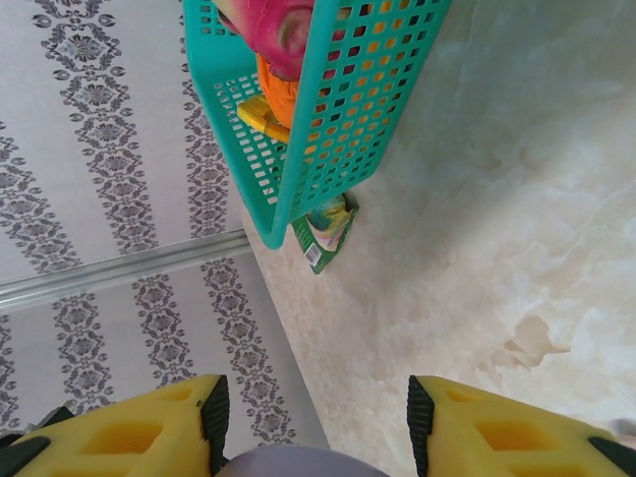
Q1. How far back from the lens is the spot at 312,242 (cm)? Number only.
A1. 45.1

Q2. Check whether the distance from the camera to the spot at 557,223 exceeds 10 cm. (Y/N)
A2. Y

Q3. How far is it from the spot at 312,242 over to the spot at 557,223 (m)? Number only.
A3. 0.277

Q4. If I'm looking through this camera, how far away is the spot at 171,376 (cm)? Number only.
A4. 70.8

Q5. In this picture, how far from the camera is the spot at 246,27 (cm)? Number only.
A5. 25.9

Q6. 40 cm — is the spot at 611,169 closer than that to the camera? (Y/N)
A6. Y

